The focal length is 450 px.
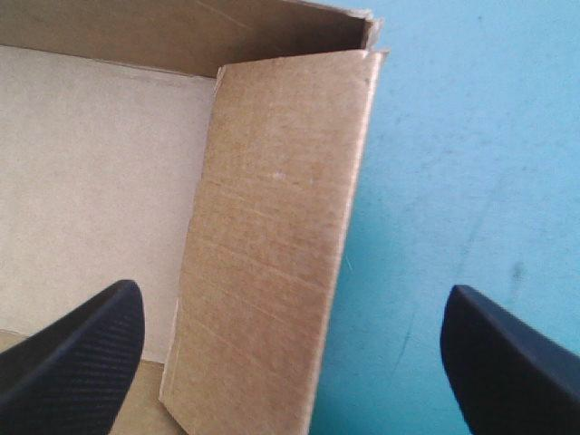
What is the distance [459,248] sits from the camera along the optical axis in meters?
0.26

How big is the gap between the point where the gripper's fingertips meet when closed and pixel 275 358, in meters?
0.07

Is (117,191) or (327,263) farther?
(117,191)

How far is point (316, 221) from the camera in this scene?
0.553 feet

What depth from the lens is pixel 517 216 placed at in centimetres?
25.7

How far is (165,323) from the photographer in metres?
0.28

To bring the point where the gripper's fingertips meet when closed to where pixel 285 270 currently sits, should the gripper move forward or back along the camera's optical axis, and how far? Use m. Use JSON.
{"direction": "forward", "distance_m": 0.056}

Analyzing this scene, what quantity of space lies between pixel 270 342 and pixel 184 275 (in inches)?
2.82

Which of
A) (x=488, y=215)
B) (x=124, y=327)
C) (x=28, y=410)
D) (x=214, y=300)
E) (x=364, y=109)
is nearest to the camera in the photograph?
(x=28, y=410)

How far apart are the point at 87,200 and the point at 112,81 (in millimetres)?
75

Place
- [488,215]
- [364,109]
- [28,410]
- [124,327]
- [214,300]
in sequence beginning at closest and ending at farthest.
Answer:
[28,410] → [124,327] → [364,109] → [214,300] → [488,215]

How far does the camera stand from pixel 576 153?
253 mm

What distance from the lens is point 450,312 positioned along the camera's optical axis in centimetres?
11.7

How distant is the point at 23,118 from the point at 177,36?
132 millimetres

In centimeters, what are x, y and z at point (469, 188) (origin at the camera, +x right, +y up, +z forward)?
(10.4, 0.4, 25.9)

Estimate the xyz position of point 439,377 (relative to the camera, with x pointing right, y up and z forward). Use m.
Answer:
(0.088, -0.106, 0.264)

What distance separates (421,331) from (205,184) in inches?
6.00

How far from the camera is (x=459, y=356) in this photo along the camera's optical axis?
11.1 cm

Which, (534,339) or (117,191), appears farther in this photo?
(117,191)

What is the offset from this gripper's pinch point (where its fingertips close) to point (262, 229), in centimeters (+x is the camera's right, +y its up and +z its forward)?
(-1.3, 1.8, 6.8)

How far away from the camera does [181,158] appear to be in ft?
0.89

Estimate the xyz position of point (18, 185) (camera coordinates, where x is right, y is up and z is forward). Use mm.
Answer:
(-167, 7, 280)

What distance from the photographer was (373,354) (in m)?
0.27

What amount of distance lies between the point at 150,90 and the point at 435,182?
0.583ft

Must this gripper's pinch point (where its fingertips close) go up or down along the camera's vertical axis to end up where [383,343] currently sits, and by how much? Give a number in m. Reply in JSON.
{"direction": "down", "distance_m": 0.055}

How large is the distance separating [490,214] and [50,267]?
26.7 cm

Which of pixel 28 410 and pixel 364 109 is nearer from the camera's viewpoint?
pixel 28 410
